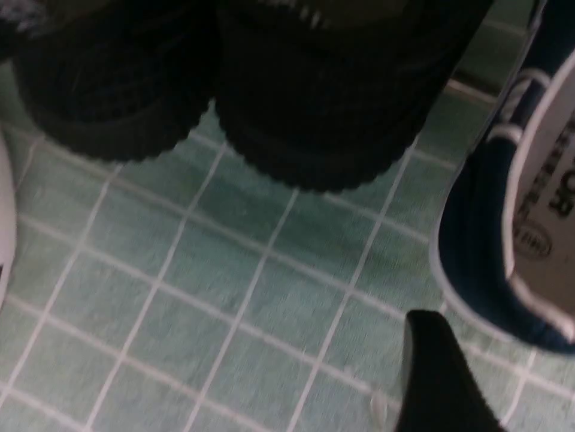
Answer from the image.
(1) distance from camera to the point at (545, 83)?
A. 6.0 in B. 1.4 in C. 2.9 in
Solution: A. 6.0 in
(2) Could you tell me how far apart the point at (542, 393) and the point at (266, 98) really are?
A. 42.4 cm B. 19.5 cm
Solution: B. 19.5 cm
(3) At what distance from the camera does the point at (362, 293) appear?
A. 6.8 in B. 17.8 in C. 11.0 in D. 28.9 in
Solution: C. 11.0 in
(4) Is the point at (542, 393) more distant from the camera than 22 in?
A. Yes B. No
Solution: B. No
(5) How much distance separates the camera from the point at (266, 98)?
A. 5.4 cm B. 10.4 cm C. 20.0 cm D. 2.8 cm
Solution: C. 20.0 cm
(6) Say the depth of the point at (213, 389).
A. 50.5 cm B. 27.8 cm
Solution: B. 27.8 cm
